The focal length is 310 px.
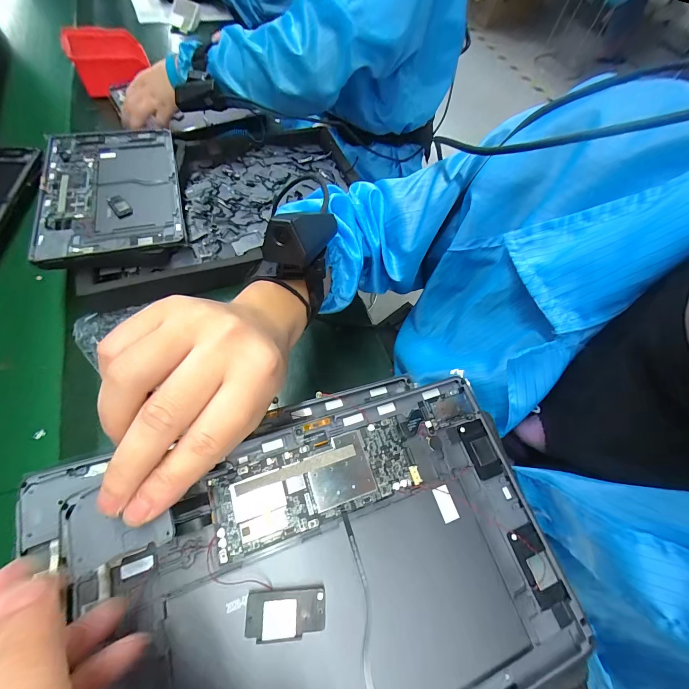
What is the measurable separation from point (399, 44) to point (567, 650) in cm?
70.1

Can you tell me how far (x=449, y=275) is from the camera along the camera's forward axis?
285 mm

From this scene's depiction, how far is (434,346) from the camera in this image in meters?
0.311

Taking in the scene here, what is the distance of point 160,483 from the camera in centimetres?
12.8

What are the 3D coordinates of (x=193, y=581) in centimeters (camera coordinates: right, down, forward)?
(-7.8, 12.3, 16.0)

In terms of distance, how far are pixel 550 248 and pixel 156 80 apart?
62.0cm

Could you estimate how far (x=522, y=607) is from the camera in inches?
7.04

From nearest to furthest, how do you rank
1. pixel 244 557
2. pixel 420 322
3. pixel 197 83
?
pixel 244 557 → pixel 420 322 → pixel 197 83

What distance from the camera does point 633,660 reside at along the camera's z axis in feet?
0.569

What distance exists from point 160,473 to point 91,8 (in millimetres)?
1301

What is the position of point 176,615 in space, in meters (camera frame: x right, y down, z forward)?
(-0.085, 0.136, 0.155)

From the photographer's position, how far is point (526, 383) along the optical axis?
0.653 feet

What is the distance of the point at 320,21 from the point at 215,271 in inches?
14.04

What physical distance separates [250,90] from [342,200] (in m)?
0.340

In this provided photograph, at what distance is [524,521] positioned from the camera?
0.197 metres

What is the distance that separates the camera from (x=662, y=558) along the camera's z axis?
0.423ft

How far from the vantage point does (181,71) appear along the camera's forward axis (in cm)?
46.8

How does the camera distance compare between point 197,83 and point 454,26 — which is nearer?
point 197,83

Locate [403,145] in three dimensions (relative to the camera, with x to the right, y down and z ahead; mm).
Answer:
(139, -466, 725)

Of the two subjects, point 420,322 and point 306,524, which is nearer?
point 306,524

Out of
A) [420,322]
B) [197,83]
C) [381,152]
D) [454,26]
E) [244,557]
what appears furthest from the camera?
[381,152]

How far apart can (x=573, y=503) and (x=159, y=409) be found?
8.23 inches

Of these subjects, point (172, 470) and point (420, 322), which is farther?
point (420, 322)
